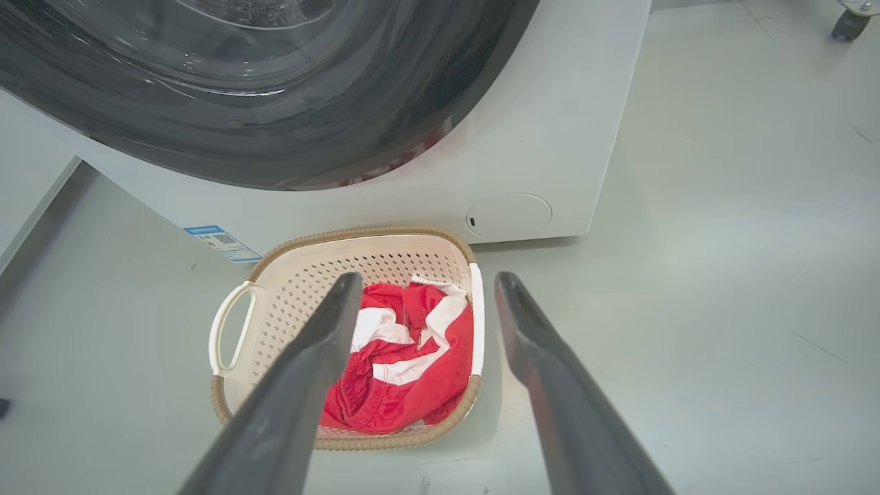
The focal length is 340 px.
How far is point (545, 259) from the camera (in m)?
0.511
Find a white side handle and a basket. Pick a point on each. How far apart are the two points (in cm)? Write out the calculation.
White side handle: at (249, 287), depth ≈ 42.2 cm
Basket: at (399, 251), depth ≈ 44.3 cm
Offset in the image plane ≈ 19.2 cm
Depth offset = 44.3 − 42.2 = 2.1 cm
Straight-line distance = √(offset in the image plane² + depth offset²) = √(19.2² + 2.1²) = 19.3 cm
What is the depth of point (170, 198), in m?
0.455
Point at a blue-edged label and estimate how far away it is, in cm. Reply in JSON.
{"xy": [212, 234], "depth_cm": 52.6}
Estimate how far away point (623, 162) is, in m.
0.567
